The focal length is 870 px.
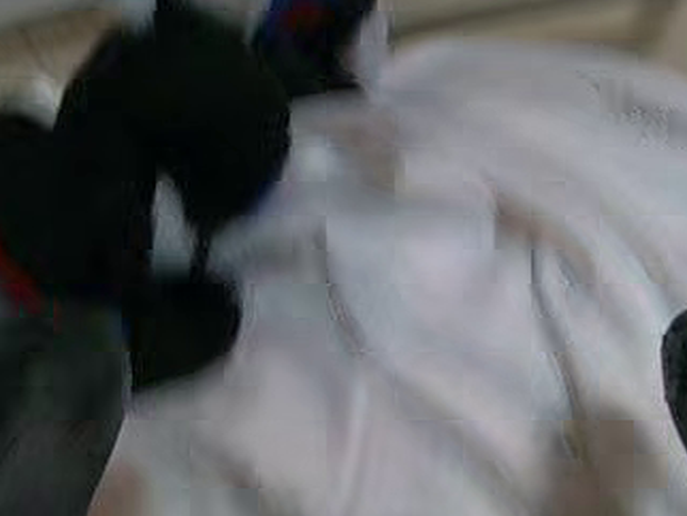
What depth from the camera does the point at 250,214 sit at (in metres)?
0.202

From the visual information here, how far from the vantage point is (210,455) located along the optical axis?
0.162 meters

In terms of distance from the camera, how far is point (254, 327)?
0.182 meters

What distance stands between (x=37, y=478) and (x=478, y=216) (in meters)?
0.114

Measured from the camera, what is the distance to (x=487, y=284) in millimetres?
162

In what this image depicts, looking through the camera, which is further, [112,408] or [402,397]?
[402,397]

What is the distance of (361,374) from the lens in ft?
0.513

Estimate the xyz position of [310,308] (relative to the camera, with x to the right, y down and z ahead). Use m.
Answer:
(-0.007, 0.010, 0.173)

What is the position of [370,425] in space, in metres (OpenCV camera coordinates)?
(0.005, 0.029, 0.152)

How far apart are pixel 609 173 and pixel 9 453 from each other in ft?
0.450

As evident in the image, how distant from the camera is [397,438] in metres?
0.149

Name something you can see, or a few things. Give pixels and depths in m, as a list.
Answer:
- white cloth [498, 380]: 0.147 m

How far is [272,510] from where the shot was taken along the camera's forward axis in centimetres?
15.6

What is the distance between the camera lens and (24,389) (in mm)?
76

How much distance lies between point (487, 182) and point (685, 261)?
0.043 meters

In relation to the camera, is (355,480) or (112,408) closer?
(112,408)

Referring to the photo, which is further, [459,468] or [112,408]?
[459,468]

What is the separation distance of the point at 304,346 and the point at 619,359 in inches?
2.26
